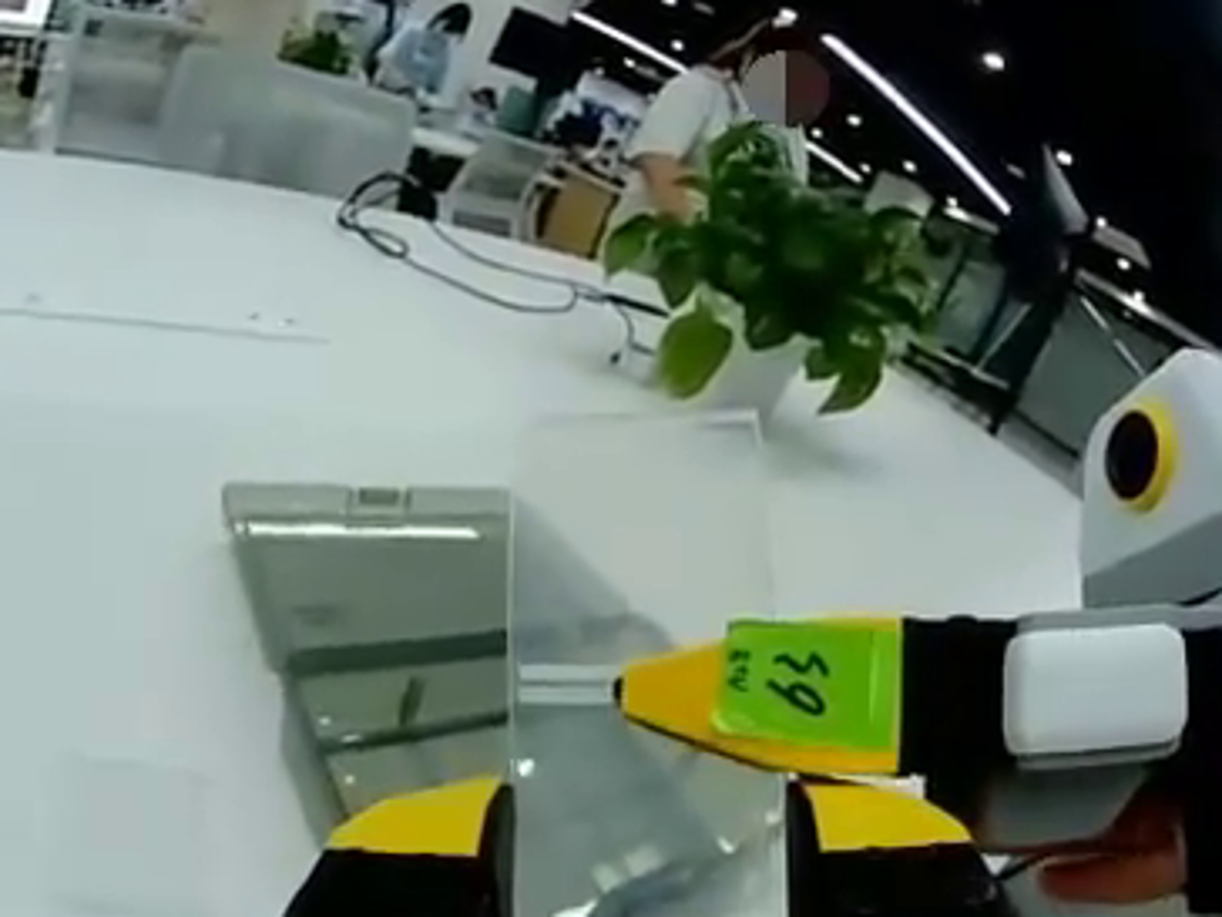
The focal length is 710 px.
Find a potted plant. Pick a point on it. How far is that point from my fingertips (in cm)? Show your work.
Where the fingertips would meet: pixel (663, 804), depth ≈ 11.6 cm
Potted plant: pixel (787, 283), depth ≈ 68.4 cm
Ahead = object depth − fingertip depth = 68.4 − 11.6 = 56.8 cm
Right of the fingertips ≈ 14.0 cm
Down from the fingertips ≈ -24.9 cm
Distance = √(ahead² + right² + down²) = √(56.8² + 14.0² + (-24.9)²) = 63.6 cm
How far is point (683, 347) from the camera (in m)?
0.701
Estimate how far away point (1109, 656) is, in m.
0.092
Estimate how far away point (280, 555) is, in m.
0.268
